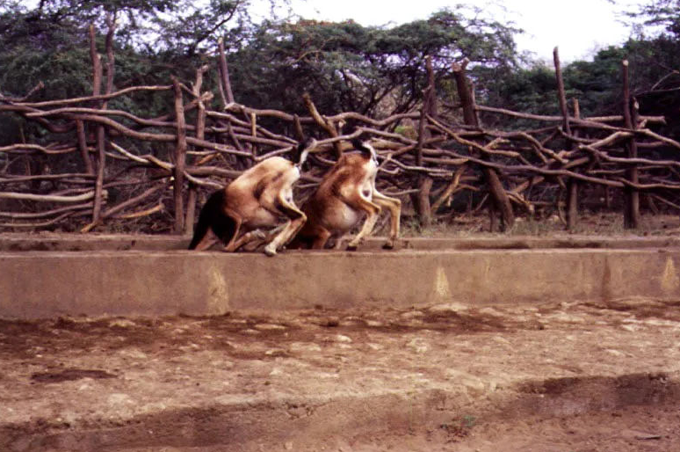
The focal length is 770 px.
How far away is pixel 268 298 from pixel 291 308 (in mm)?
172

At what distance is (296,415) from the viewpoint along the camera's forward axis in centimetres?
322

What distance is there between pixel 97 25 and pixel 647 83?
945cm

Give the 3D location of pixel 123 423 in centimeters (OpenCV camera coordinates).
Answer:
(-84, 77, 301)

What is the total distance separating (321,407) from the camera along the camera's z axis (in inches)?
128

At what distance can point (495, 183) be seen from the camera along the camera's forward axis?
872cm

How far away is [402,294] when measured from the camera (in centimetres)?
559

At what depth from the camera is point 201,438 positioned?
3121 mm

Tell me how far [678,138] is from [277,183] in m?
8.52

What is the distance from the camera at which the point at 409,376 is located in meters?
3.63

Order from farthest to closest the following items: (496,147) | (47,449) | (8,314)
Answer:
(496,147) → (8,314) → (47,449)

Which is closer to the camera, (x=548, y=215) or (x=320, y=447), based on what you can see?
(x=320, y=447)

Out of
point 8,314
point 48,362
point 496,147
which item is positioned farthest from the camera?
point 496,147

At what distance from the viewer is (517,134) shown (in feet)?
28.8

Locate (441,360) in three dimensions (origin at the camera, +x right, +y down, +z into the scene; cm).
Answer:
(53, 70, 401)

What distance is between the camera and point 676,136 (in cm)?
1214

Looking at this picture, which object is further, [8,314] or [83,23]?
[83,23]

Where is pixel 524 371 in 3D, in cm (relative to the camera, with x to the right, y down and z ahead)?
(90, 71, 377)

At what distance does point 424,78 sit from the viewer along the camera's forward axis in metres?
15.1

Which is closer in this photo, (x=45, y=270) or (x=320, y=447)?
(x=320, y=447)

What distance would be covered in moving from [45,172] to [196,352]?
5940mm

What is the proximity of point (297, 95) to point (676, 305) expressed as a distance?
31.8 ft

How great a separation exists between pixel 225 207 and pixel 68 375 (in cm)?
246
